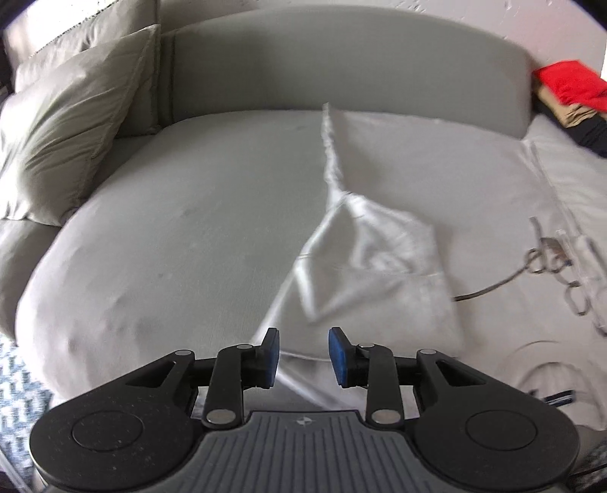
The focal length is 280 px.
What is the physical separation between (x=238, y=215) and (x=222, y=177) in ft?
0.31

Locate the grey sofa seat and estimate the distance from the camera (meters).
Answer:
(182, 234), 0.276 meters

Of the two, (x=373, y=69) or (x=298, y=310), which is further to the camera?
(x=373, y=69)

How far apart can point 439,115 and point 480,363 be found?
522 millimetres

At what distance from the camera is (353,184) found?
0.32 m

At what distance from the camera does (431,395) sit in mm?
71

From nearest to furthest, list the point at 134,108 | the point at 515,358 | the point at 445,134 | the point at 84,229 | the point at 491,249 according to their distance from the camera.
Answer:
1. the point at 515,358
2. the point at 491,249
3. the point at 84,229
4. the point at 445,134
5. the point at 134,108

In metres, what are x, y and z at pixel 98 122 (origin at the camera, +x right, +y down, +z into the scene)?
(-0.404, -0.284, 0.381)

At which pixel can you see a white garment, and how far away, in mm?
(379, 261), 231 mm

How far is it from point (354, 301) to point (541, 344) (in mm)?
166

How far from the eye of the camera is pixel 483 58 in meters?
0.39

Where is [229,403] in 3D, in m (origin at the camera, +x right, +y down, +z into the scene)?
(-0.020, 0.035, 0.065)

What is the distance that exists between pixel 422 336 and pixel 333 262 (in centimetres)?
9.2

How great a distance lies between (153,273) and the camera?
0.24 metres

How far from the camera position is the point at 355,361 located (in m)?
0.10

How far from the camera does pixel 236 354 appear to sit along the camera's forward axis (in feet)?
0.31

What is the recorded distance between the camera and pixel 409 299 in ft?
0.67

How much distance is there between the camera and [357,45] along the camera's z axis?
440 millimetres

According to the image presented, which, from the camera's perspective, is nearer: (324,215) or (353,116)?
(324,215)
